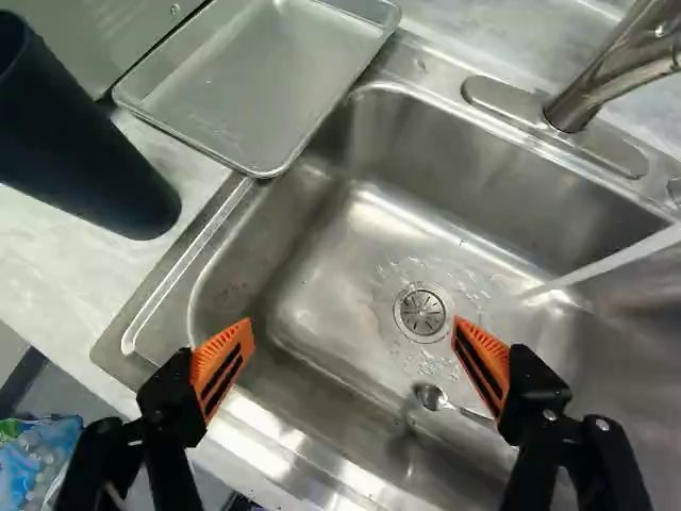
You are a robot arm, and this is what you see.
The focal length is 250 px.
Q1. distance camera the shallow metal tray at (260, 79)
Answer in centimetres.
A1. 33.2 centimetres

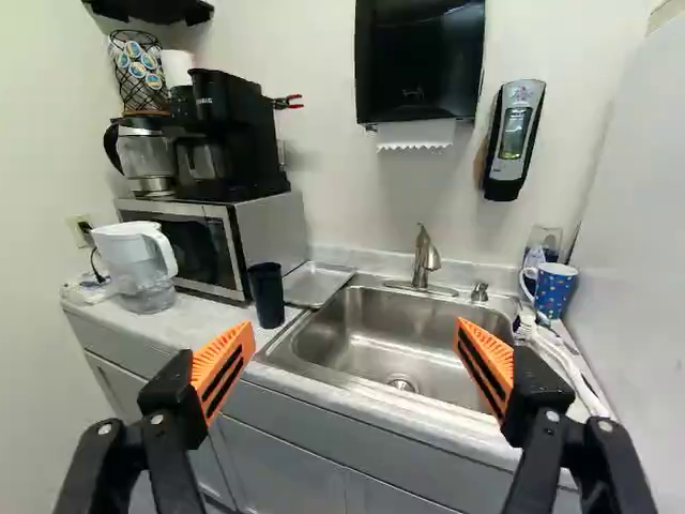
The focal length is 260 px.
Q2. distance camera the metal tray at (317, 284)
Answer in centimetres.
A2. 95.8 centimetres

